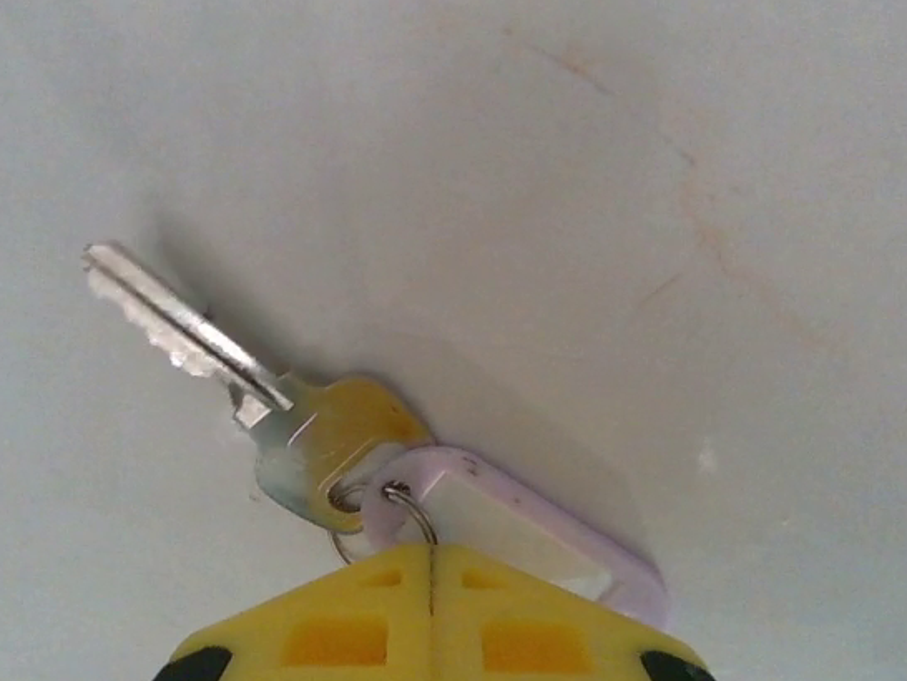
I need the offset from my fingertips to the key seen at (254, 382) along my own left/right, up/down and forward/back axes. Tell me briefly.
That's 2.5 centimeters to the left, 2.7 centimeters up and 0.9 centimeters forward.
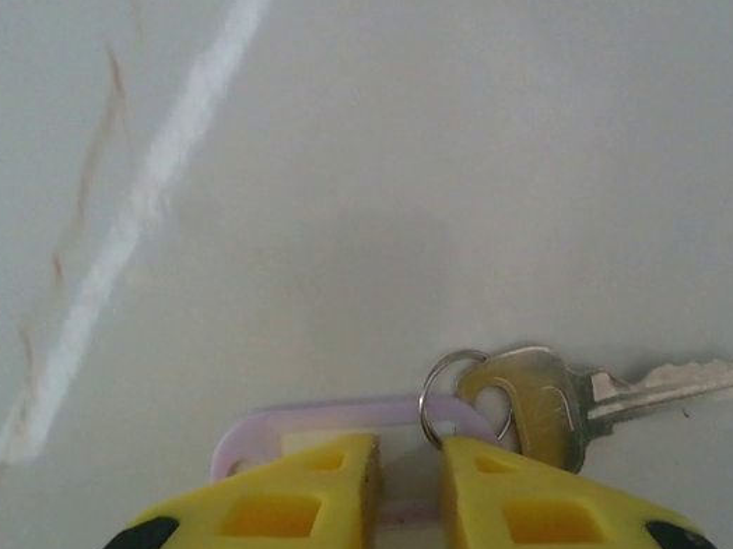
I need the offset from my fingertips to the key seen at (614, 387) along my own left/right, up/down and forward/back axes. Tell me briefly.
That's 3.6 centimeters to the right, 0.9 centimeters up and 0.8 centimeters forward.
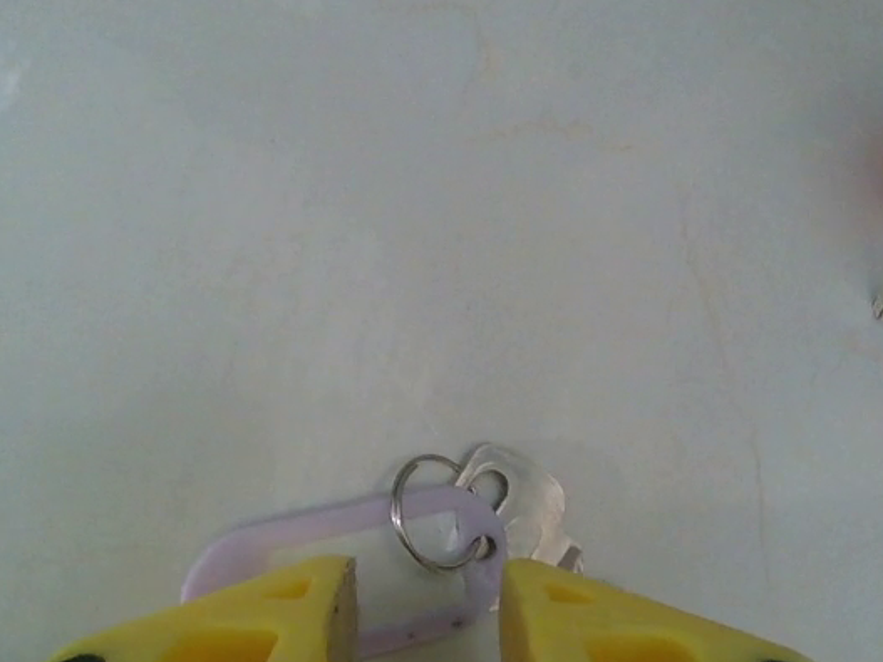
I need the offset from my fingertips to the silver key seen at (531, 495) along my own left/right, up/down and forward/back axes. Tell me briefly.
That's 1.8 centimeters to the right, 0.0 centimeters up and 2.0 centimeters forward.
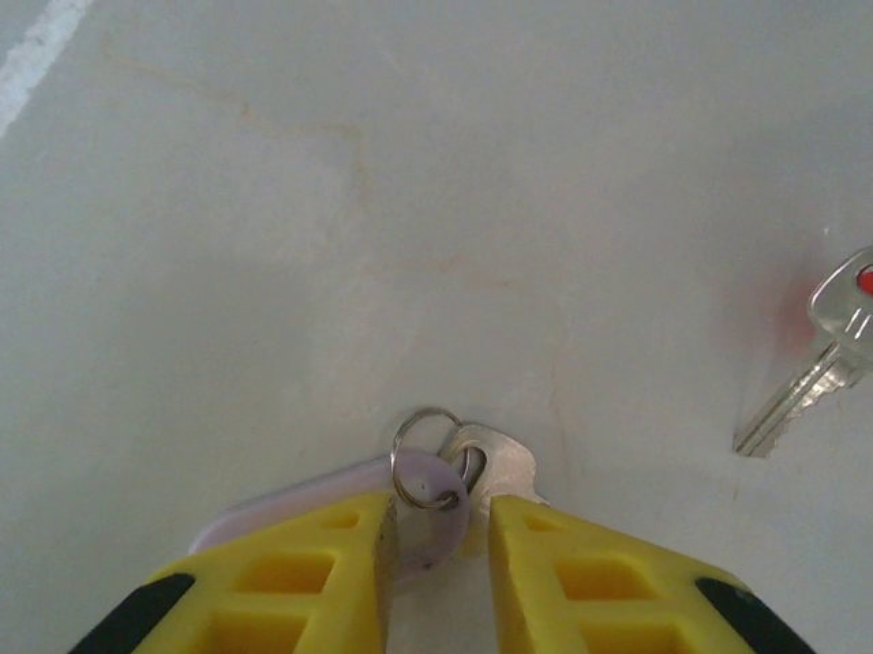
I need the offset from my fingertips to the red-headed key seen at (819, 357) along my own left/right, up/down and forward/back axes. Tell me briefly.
That's 9.4 centimeters to the right, 0.6 centimeters up and 4.7 centimeters forward.
